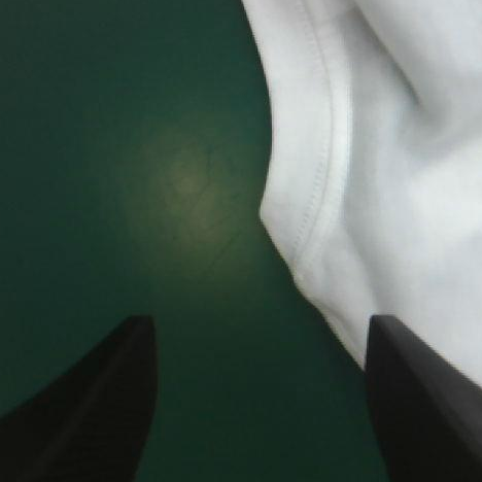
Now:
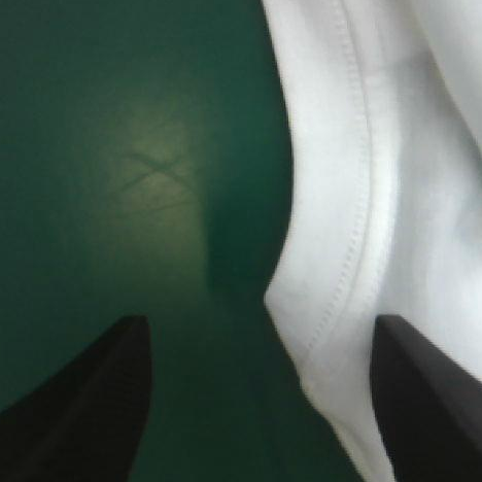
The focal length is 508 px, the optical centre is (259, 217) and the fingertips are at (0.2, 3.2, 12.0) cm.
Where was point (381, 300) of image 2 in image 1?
[346, 200]
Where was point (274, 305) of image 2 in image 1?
[266, 217]
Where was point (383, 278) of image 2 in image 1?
[346, 182]
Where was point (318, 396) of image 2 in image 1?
[306, 285]
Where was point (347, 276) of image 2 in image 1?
[319, 185]
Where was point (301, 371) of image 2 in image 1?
[291, 267]
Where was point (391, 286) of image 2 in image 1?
[352, 188]
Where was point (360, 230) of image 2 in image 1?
[326, 148]
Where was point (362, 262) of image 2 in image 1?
[329, 172]
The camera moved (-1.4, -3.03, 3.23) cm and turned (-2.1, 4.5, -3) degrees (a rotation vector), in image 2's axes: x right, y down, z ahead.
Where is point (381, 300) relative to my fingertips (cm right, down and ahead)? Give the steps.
Match in image 1: (346, 200)
Lens distortion: small
With the camera's turn undone = (346, 200) rotated by (2.1, -4.5, 3) degrees = (307, 185)
Shift in y = 185 − 300 = -115 px
Pixels from centre = 185 − 217 = -32 px
Depth = (focal length × move down − pixels from centre × move ahead) ÷ shift = (508 × (-3.03) − (-32) × 3.23) ÷ (-115) = (-1539.24 − (-103.36)) ÷ (-115) = -1435.88 ÷ (-115) = 12.5 cm
Right of the camera = (x − centre x) × depth ÷ focal length = (381 − 259) × 12.5 ÷ 508 = 3.0 cm
Down from the camera = (y − centre y) × depth ÷ focal length = (300 − 217) × 12.5 ÷ 508 = 2.0 cm
From the fingertips = (right, down, depth) − fingertips = (3.0, 2.0, 12.5) − (0.2, 3.2, 12.0) = (2.8, -1.2, 0.5) cm
Between the fingers? maybe
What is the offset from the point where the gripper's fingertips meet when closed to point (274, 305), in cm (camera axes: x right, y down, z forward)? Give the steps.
Match in image 1: (266, 217)
Lens distortion: small
With the camera's turn undone = (266, 217) rotated by (2.1, -4.5, 3) degrees = (227, 198)
Shift in y = 198 − 305 = -107 px
Pixels from centre = 198 − 217 = -19 px
Depth = (focal length × move down − pixels from centre × move ahead) ÷ shift = (508 × (-3.03) − (-19) × 3.23) ÷ (-107) = (-1539.24 − (-61.37)) ÷ (-107) = -1477.87 ÷ (-107) = 13.8 cm
Right of the camera = (x − centre x) × depth ÷ focal length = (274 − 259) × 13.8 ÷ 508 = 0.4 cm
Down from the camera = (y − centre y) × depth ÷ focal length = (305 − 217) × 13.8 ÷ 508 = 2.4 cm
From the fingertips = (right, down, depth) − fingertips = (0.4, 2.4, 13.8) − (0.2, 3.2, 12.0) = (0.2, -0.8, 1.8) cm
Between the fingers? no
